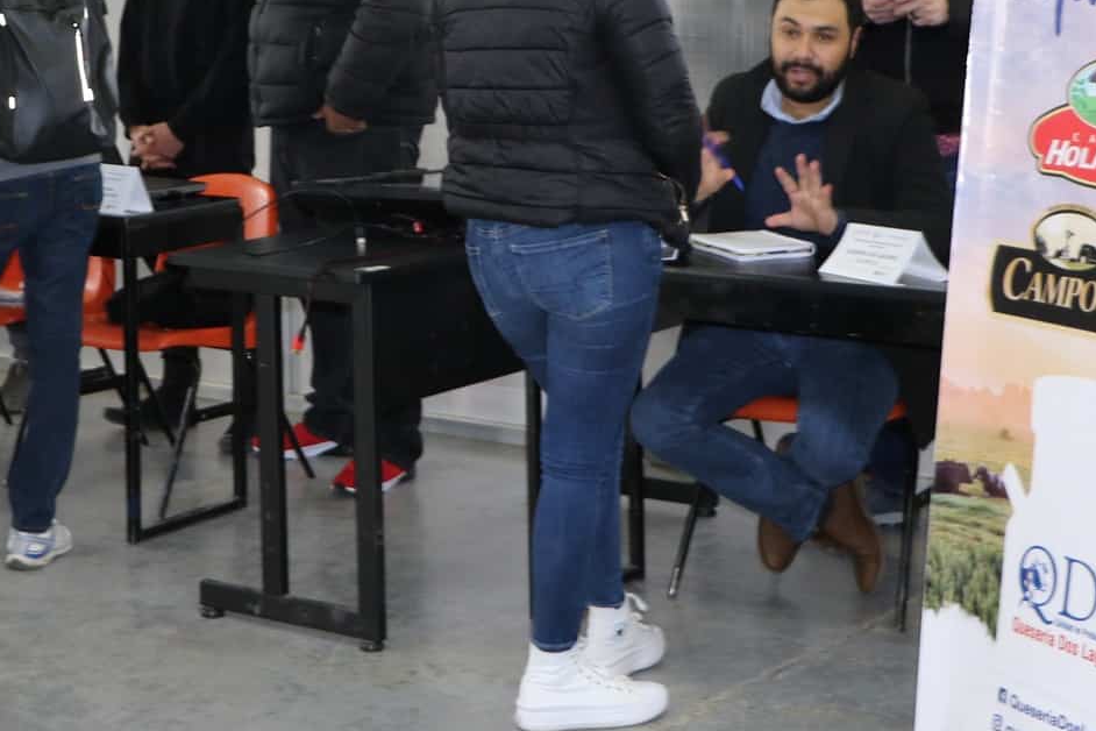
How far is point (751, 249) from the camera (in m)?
3.682
